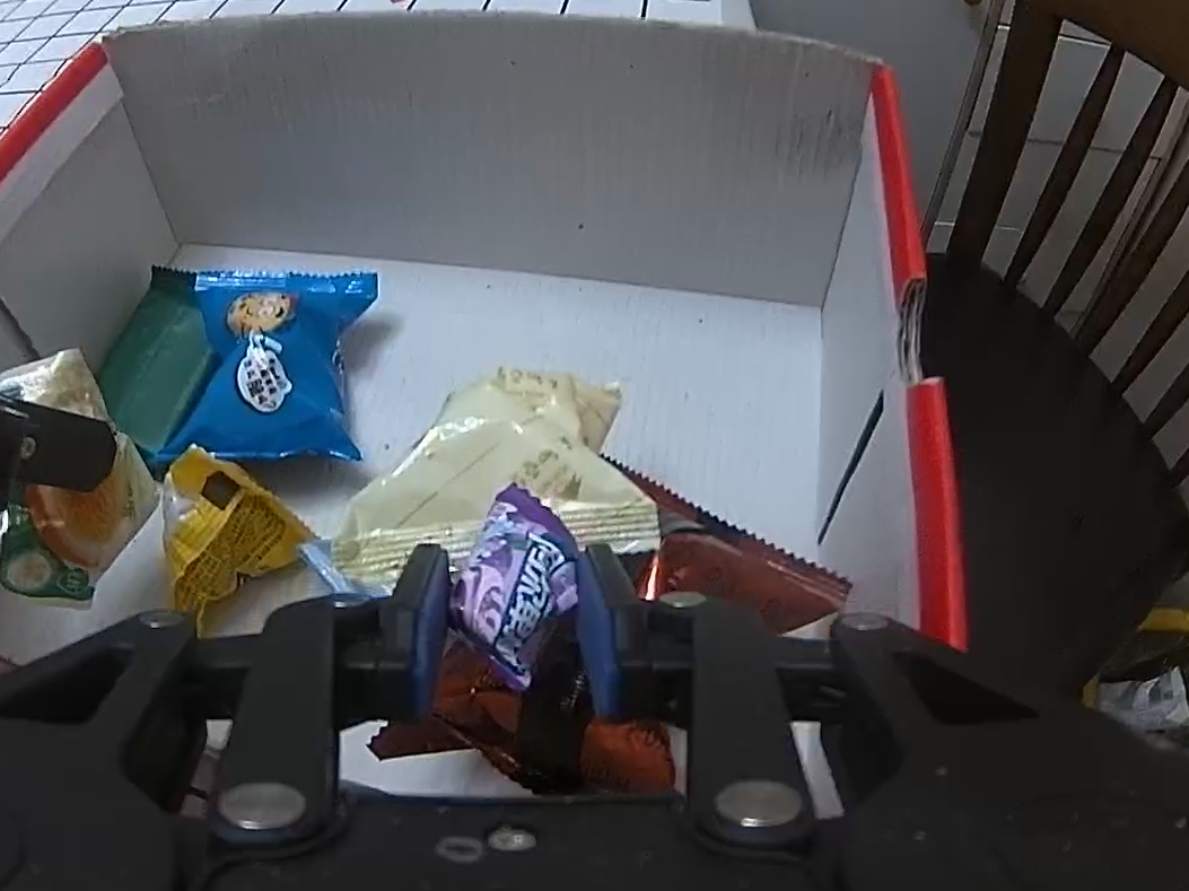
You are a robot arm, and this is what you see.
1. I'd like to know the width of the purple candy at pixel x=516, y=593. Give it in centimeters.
Approx. 1.8 cm.
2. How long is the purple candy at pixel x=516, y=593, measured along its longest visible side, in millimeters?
Approx. 27 mm.
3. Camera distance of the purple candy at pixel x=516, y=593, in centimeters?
Approx. 13.5 cm.
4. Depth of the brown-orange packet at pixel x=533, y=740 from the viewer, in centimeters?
Approx. 16.2 cm.
